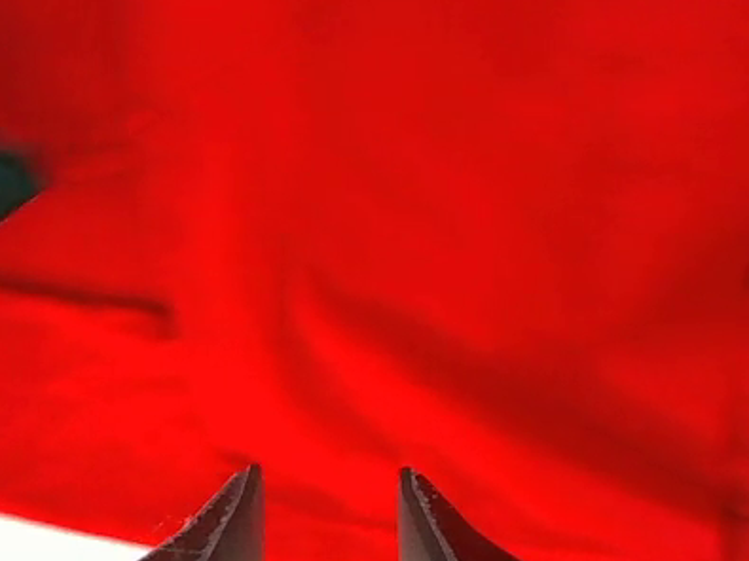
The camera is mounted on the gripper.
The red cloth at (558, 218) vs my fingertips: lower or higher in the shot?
higher
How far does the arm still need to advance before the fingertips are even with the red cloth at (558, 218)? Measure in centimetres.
8.4 cm
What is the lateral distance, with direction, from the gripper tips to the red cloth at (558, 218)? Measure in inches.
right 2.5 in
